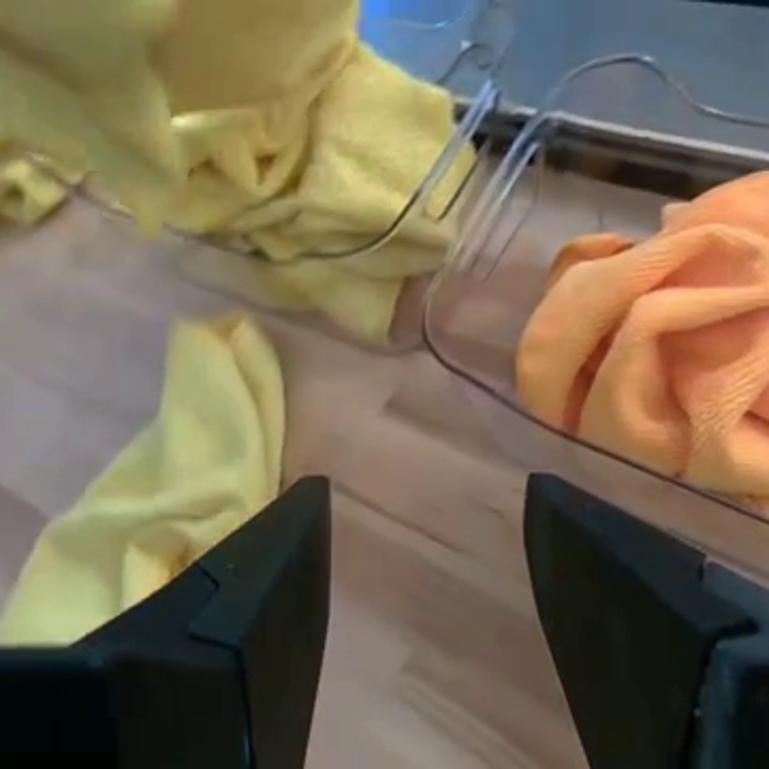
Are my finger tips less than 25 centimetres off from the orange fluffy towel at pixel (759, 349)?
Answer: Yes.
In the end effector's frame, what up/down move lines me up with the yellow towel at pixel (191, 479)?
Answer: 11.0 centimetres down.
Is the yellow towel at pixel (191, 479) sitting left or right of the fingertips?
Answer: Left.
